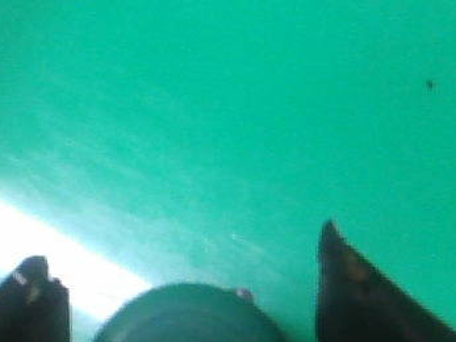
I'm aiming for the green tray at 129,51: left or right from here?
It's left for the green tray at 129,51.
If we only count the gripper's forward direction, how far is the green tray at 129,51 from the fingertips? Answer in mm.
The green tray at 129,51: 103 mm.
